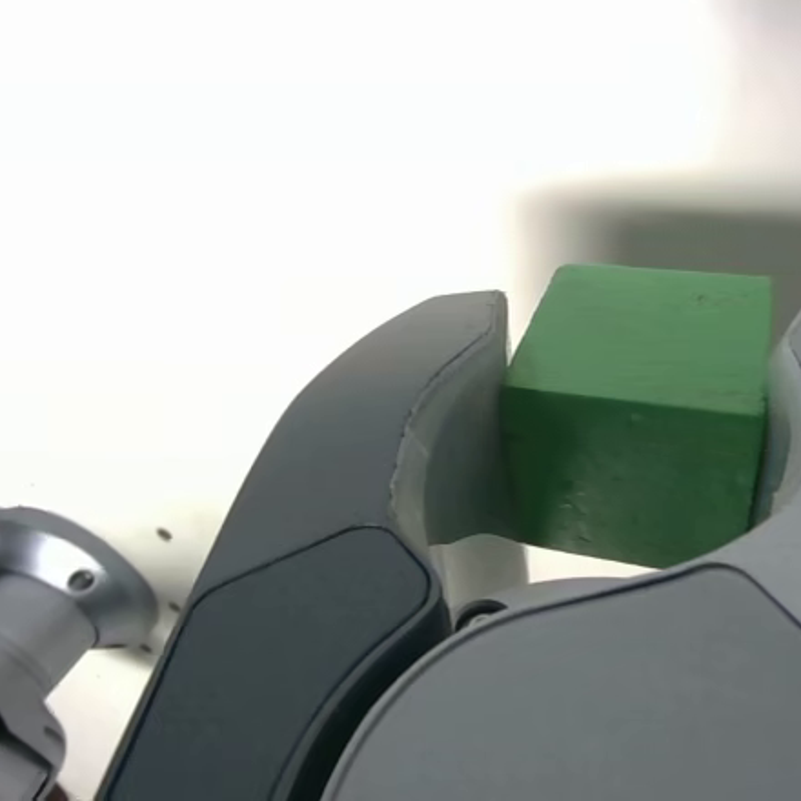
For this image, determine the depth of the green cube seen at x=632, y=395. [cm] Tell me briefly.
10.1cm from the camera.
the green cube seen at x=632, y=395 how wide
[cm] Tell me briefly.
Something like 3.7cm.
